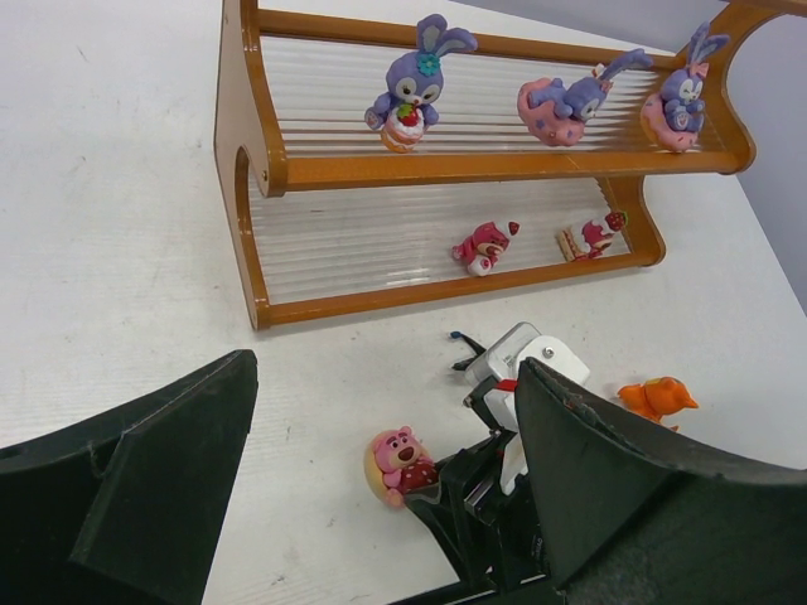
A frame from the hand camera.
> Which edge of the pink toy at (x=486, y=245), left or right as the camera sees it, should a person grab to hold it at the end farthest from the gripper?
Right.
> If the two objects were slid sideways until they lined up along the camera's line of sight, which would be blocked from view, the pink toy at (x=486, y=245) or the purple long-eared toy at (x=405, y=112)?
The pink toy.
